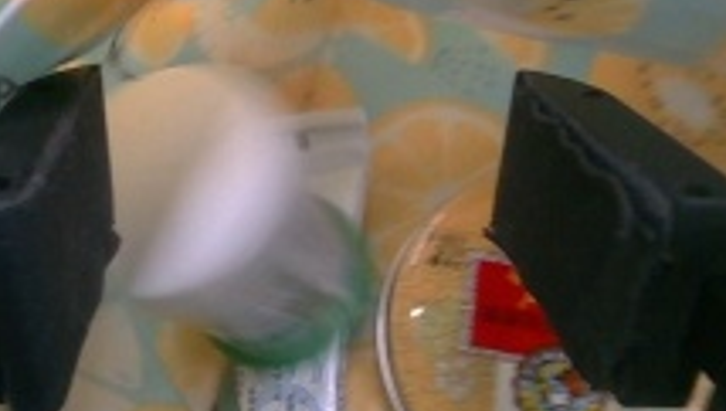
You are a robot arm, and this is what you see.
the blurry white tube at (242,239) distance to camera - 12.6 cm
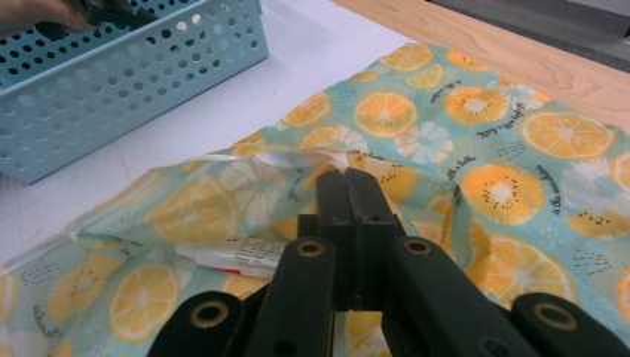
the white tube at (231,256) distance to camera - 19.6 cm
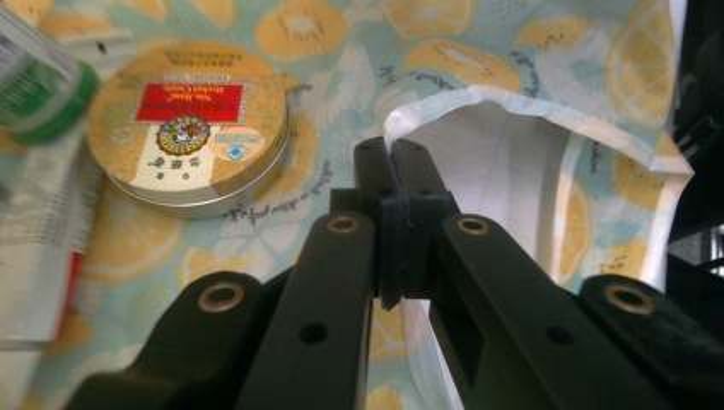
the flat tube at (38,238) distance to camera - 12.5 cm
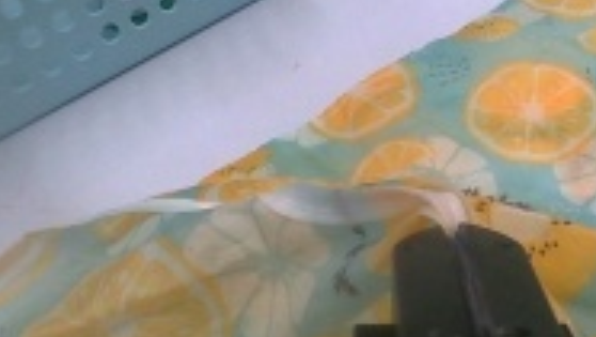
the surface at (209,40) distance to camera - 35.2 cm
